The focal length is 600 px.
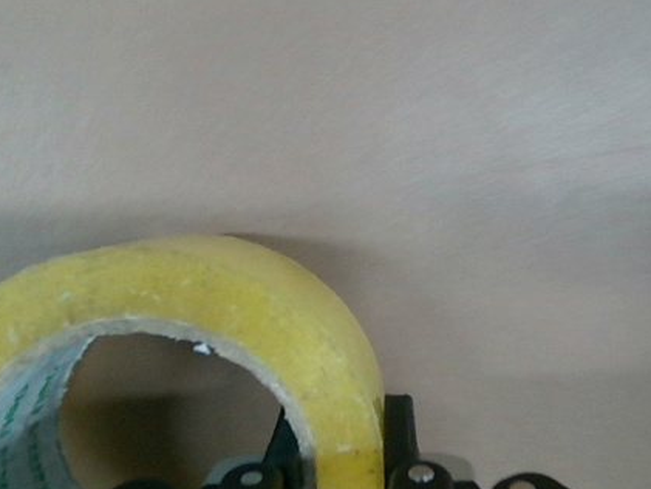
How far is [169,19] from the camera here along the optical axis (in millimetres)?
181

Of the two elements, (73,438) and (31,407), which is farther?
(73,438)

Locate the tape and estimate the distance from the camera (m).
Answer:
(153, 347), 0.190 m

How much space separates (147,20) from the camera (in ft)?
0.596

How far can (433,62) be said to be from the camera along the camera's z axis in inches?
7.13

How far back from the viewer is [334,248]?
0.613 feet

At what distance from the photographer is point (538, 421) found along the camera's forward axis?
0.625 ft

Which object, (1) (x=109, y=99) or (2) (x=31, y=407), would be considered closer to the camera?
(2) (x=31, y=407)

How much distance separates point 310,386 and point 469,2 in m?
0.127

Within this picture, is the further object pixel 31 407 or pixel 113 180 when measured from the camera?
pixel 113 180

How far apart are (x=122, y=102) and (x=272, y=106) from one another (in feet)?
0.146

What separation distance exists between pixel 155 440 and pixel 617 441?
148 mm

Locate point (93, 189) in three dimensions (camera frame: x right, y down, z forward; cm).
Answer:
(-6.9, -1.7, 18.6)

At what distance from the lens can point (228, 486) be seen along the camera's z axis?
0.120 meters

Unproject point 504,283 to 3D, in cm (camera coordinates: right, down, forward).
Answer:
(5.7, 1.3, 18.7)

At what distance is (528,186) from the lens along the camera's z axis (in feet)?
0.604

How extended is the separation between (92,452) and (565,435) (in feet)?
0.487

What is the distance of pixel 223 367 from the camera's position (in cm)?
19.1
